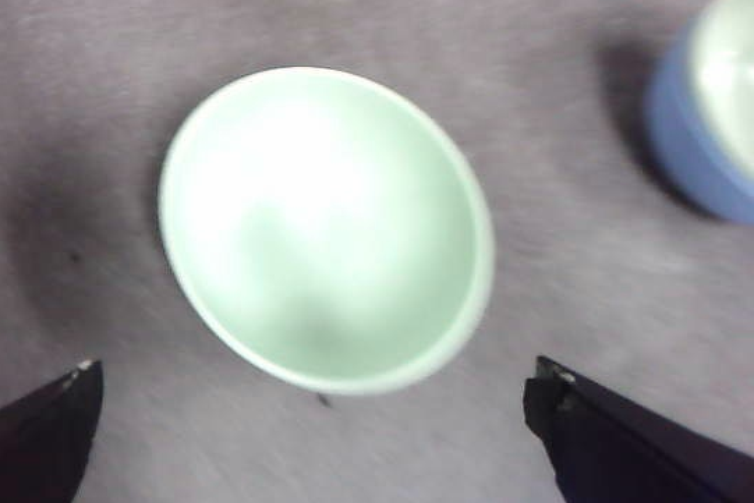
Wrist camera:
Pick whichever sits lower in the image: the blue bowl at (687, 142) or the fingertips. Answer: the fingertips
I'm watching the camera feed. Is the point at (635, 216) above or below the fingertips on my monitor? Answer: above
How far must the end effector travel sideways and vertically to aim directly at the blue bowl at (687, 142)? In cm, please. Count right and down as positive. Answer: [+20.0, -0.7]
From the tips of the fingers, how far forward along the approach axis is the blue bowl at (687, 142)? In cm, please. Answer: 22.9
